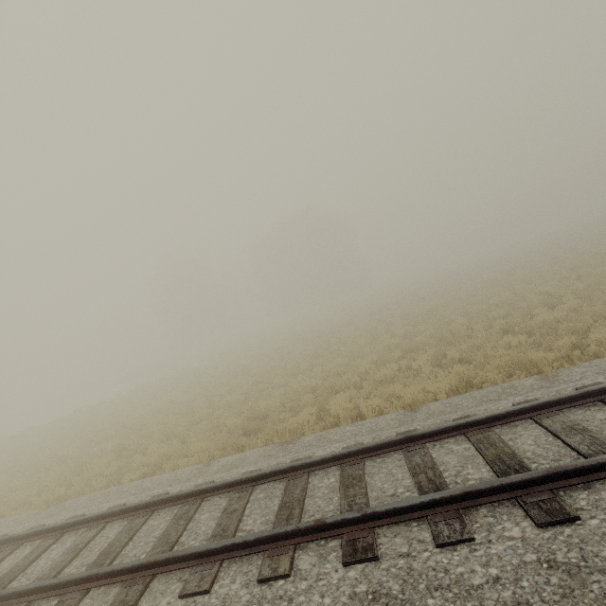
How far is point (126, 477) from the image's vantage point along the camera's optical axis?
899cm

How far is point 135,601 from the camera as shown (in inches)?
156

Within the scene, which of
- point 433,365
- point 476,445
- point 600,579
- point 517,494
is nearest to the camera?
point 600,579

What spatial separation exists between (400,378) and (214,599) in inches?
281

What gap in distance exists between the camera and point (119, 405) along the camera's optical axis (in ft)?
70.5

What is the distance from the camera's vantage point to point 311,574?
3568mm

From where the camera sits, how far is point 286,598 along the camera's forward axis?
11.1ft

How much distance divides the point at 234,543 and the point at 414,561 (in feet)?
7.75

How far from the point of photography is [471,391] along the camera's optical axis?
7664mm

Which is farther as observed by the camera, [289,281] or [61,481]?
[289,281]

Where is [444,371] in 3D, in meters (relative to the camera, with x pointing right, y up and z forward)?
(4.39, -2.13, 9.39)

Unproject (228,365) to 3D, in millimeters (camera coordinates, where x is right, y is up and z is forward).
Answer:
(-5642, -4708, 23000)

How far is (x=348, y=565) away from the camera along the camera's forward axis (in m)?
3.51

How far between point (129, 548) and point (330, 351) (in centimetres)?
1258

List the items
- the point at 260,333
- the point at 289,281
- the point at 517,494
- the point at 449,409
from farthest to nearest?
the point at 289,281 → the point at 260,333 → the point at 449,409 → the point at 517,494

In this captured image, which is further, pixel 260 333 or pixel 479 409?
pixel 260 333

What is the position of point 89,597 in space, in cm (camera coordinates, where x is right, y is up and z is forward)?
(-307, -424, 436)

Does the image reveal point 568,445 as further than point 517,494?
Yes

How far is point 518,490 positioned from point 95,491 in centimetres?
1065

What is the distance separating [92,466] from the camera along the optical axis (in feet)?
34.7
